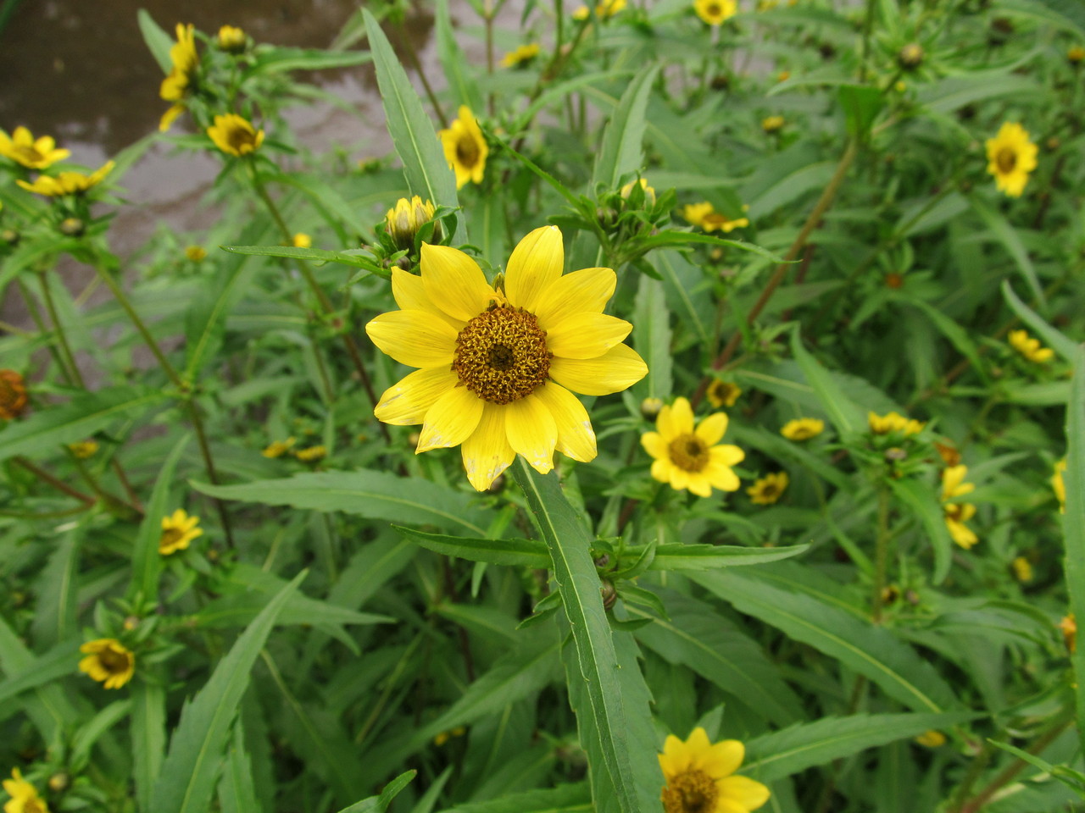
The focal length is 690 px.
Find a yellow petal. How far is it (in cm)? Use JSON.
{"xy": [600, 372], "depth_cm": 12.1}
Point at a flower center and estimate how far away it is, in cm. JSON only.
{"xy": [503, 355], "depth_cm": 12.3}
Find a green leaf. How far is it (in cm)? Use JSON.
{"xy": [364, 498], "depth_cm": 16.9}
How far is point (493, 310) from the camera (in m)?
0.12
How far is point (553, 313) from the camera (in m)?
0.12
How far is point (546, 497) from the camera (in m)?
0.11
